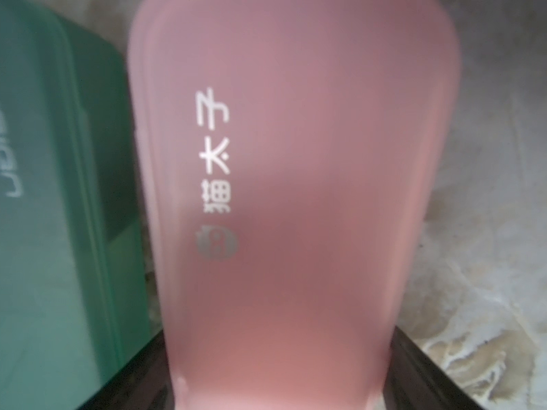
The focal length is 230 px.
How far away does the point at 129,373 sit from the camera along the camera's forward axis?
6.9cm

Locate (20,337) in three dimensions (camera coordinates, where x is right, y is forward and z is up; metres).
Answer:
(-0.068, 0.064, -0.033)

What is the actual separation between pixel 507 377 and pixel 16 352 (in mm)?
191

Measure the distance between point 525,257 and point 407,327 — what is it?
51 millimetres

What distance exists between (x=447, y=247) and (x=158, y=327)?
0.117m

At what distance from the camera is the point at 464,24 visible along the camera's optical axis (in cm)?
6.2

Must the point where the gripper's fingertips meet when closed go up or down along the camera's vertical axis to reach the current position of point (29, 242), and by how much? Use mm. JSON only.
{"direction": "up", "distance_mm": 42}

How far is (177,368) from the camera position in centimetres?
7.3

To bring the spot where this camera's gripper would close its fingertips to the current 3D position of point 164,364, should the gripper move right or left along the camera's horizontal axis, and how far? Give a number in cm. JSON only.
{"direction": "left", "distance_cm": 4.0}

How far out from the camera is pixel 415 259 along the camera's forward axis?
0.086 meters

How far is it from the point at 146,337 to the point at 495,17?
0.486ft

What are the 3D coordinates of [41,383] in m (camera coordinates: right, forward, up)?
(-0.068, 0.070, -0.049)

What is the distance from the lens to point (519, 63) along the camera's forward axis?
0.064m

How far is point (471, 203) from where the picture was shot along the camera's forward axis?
3.08 inches

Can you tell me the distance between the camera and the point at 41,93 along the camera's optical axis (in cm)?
4.6

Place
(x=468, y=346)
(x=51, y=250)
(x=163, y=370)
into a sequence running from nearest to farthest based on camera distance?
(x=51, y=250) → (x=163, y=370) → (x=468, y=346)

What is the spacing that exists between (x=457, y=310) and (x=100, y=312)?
0.418ft

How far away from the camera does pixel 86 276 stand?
58mm

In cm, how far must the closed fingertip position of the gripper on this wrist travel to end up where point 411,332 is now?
5.6

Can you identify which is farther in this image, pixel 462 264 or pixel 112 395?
pixel 462 264

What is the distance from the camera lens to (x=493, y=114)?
6.9cm

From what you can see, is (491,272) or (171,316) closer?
(171,316)

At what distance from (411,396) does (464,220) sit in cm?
5.8

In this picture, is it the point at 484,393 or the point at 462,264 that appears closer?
the point at 462,264

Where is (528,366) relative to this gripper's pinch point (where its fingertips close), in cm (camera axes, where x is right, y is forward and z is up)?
(11.6, 0.9, -2.0)

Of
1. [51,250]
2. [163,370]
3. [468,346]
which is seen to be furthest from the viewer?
[468,346]

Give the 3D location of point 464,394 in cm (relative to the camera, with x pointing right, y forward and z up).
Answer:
(5.0, 5.9, -4.6)
